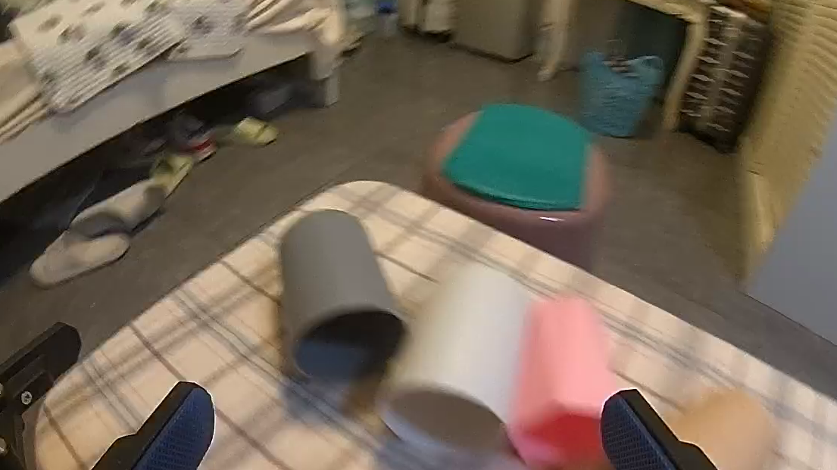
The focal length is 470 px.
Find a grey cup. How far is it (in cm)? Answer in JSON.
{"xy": [338, 297], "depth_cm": 25.3}
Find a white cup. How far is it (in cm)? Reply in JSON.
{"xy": [463, 359], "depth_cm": 23.0}
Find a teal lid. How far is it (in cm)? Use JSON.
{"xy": [516, 168], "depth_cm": 60.3}
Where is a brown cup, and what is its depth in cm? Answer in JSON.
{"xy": [723, 418], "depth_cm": 19.6}
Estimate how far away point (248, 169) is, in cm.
140.1
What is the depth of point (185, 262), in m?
1.07
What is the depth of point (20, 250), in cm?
102.1
